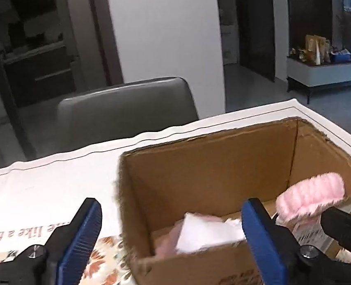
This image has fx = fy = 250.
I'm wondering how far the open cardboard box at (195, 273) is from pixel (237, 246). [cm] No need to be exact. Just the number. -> 4
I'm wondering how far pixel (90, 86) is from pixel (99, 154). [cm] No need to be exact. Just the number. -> 107
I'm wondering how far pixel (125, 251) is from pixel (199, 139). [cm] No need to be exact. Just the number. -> 16
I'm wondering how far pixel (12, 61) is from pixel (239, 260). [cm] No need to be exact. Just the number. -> 349
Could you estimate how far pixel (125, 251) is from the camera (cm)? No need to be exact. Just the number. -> 17
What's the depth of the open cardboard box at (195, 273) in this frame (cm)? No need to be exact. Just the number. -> 18
